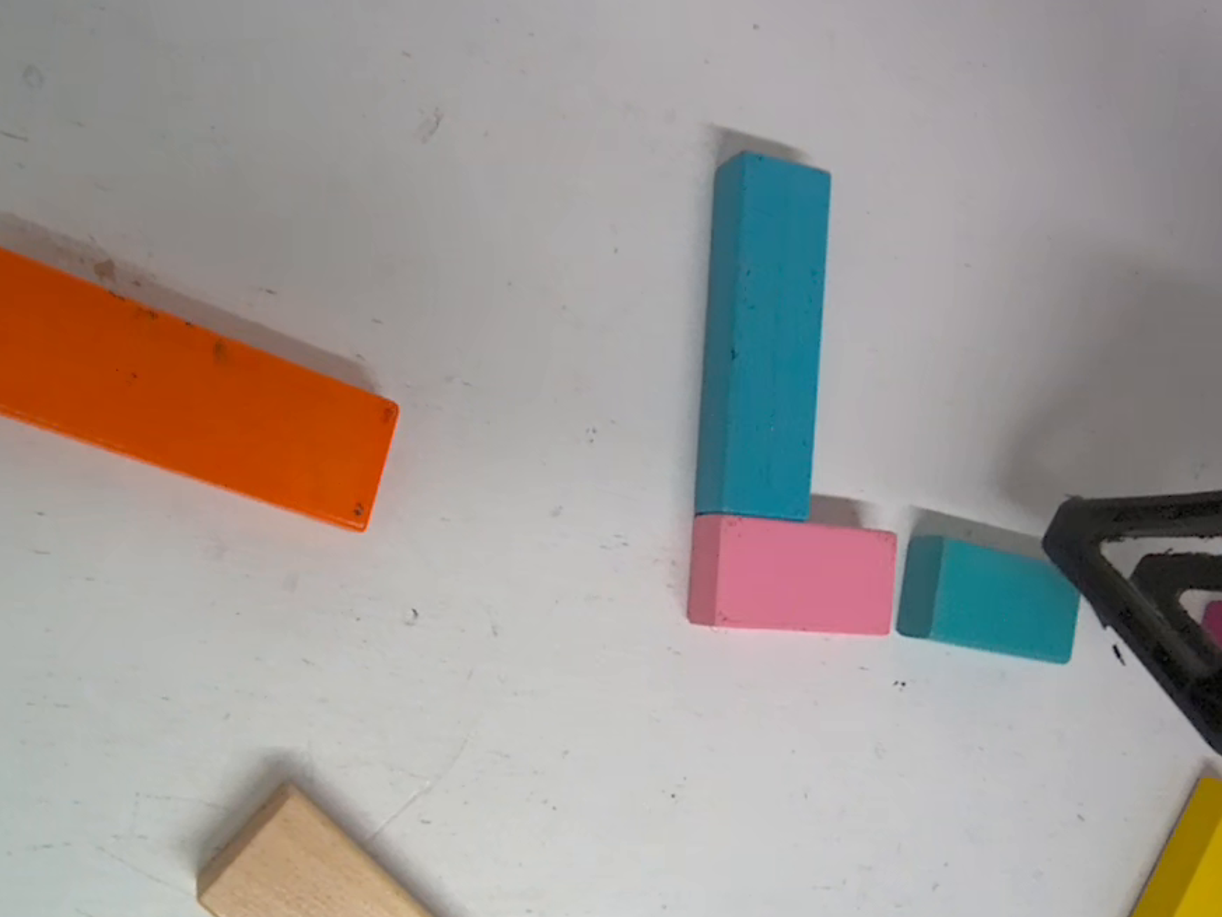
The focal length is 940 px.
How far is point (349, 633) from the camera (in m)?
0.23
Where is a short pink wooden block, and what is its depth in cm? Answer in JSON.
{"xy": [806, 578], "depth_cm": 26.1}
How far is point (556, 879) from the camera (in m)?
0.25
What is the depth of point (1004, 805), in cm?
31.5
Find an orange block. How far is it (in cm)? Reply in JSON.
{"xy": [79, 361], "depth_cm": 19.1}
